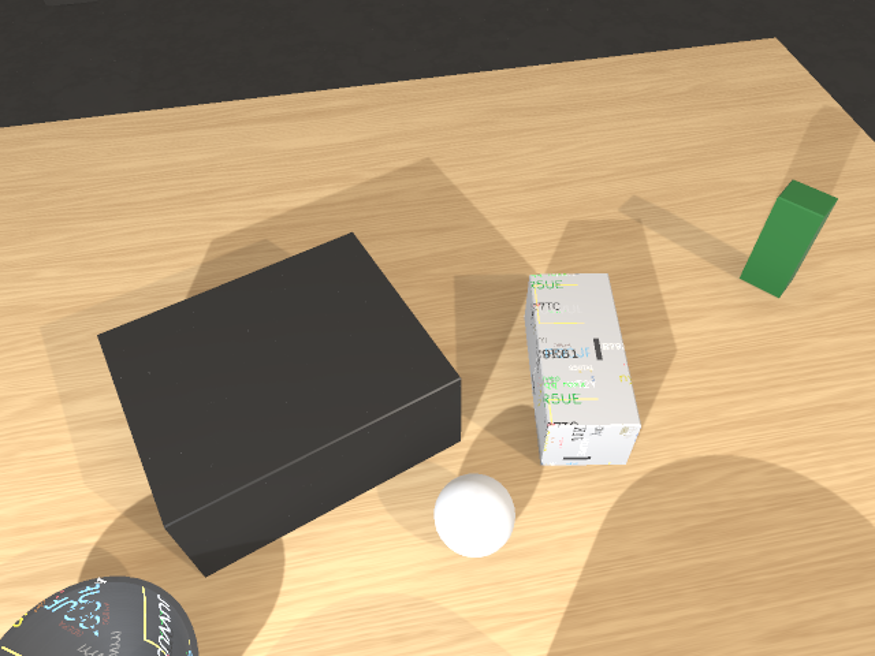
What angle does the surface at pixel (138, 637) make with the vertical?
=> 34°
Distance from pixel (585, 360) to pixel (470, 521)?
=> 0.117 m
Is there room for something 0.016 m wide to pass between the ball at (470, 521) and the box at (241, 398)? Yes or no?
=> yes
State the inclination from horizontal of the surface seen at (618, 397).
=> 0°
